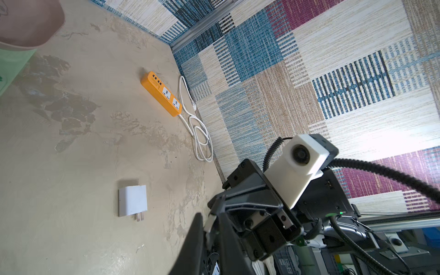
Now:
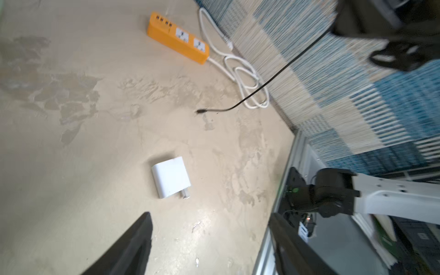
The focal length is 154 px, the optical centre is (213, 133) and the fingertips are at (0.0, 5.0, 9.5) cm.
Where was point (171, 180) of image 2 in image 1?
[134, 202]
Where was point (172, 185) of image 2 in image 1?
[134, 207]
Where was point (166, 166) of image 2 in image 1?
[133, 190]
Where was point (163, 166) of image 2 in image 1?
[131, 189]
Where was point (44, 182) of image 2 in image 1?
[32, 180]
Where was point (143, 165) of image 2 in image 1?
[113, 185]
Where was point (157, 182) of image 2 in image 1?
[122, 202]
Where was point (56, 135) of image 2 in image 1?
[53, 142]
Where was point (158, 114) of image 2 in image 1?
[134, 145]
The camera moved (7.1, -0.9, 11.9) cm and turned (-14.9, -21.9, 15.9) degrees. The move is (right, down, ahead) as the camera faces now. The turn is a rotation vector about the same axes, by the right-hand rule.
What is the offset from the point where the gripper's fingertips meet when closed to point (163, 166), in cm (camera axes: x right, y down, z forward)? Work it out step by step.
Match in image 1: (131, 189)
Lens distortion: small
Without the rotation = (131, 189) rotated by (14.9, 21.9, -15.9) degrees = (209, 153)
Disparity in x = 209 − 163 = 46 px
Pixels from centre = 209 − 213 = -4 px
Depth = (focal length × move right − pixels from centre × move ahead) ÷ disparity = (154 × 7.1 − (-4) × 11.9) ÷ 46 = (1093.4 − (-47.6)) ÷ 46 = 1141 ÷ 46 = 24.8 cm
Right of the camera ≈ -7.9 cm
Down from the camera ≈ 5.0 cm
From the fingertips = (right, down, depth) − fingertips = (-7.9, 5.0, 24.8) − (0.0, 5.0, 9.5) = (-7.9, 0.0, 15.3) cm
Is that point where the fingertips would close? no
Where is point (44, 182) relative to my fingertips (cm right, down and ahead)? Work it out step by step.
Match in image 1: (32, 180)
Lens distortion: small
Without the rotation = (32, 180) rotated by (14.9, 21.9, -15.9) degrees = (146, 159)
Disparity in x = 146 − 44 = 102 px
Pixels from centre = 146 − 213 = -67 px
Depth = (focal length × move right − pixels from centre × move ahead) ÷ disparity = (154 × 7.1 − (-67) × 11.9) ÷ 102 = (1093.4 − (-797.3)) ÷ 102 = 1890.7 ÷ 102 = 18.5 cm
Right of the camera ≈ -20.3 cm
Down from the camera ≈ 5.6 cm
From the fingertips = (right, down, depth) − fingertips = (-20.3, 5.6, 18.5) − (0.0, 5.0, 9.5) = (-20.3, 0.6, 9.0) cm
Is that point where the fingertips would close? no
